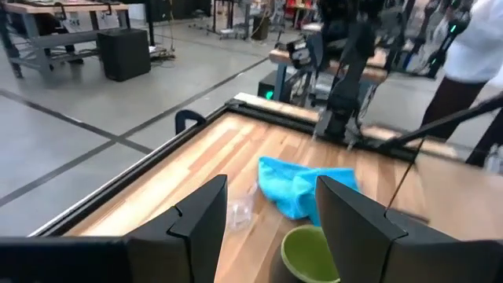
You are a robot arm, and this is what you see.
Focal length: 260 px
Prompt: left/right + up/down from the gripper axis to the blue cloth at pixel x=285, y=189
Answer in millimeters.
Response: Go 57 millimeters right and 218 millimeters down.

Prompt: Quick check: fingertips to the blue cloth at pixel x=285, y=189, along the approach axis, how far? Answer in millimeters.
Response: The blue cloth at pixel x=285, y=189: 375 millimeters.

